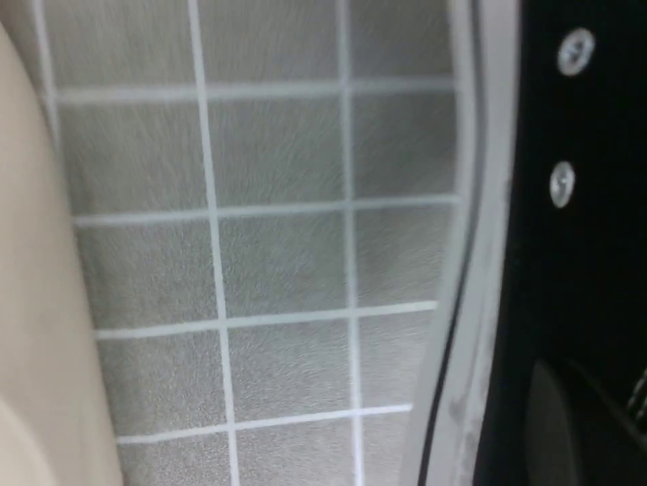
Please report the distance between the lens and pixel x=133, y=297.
23.2 cm
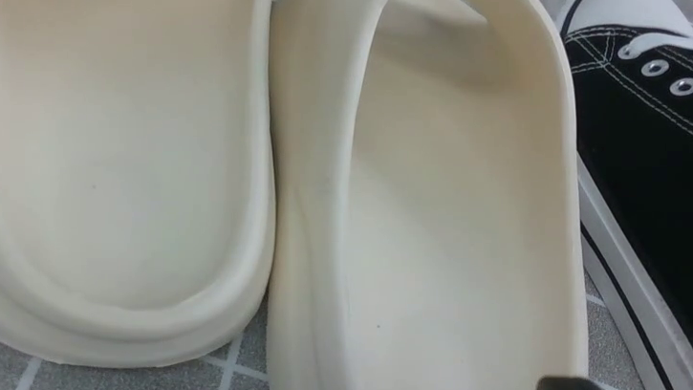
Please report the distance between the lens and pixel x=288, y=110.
28.1 cm
